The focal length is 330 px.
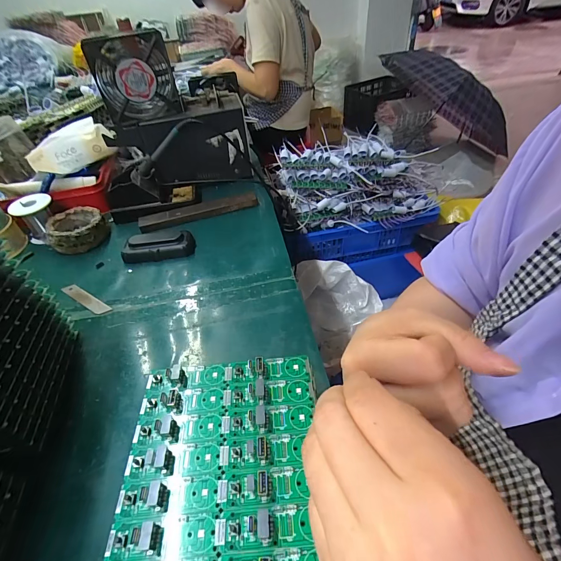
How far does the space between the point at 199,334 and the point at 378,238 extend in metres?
0.905

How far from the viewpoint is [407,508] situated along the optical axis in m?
0.095

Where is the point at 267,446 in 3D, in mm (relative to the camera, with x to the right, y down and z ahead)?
(-9, 118, 232)

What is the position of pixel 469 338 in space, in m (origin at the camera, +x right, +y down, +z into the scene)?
(0.095, 0.029, 0.163)

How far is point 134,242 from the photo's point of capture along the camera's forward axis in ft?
1.624

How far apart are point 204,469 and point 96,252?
16.87 inches

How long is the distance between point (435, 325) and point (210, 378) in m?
0.183

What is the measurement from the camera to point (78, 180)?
1.926ft

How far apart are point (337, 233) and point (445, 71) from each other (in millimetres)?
1303

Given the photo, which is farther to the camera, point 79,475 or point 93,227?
point 93,227

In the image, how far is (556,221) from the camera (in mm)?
196

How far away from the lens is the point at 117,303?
0.444 metres

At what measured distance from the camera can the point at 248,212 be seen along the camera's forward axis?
0.582m

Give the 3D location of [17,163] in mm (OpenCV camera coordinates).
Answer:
(-493, -219, 609)

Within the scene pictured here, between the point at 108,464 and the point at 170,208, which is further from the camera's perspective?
the point at 170,208

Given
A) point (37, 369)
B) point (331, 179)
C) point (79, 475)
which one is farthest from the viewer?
point (331, 179)

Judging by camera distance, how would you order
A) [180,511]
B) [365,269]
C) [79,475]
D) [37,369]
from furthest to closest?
[365,269] > [37,369] > [79,475] > [180,511]

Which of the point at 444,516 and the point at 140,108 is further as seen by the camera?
the point at 140,108

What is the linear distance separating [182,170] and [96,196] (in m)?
0.162

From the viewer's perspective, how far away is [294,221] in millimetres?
1097

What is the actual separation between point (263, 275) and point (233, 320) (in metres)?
0.086

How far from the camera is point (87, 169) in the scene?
1.969 ft

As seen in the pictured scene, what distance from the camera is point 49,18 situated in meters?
1.717
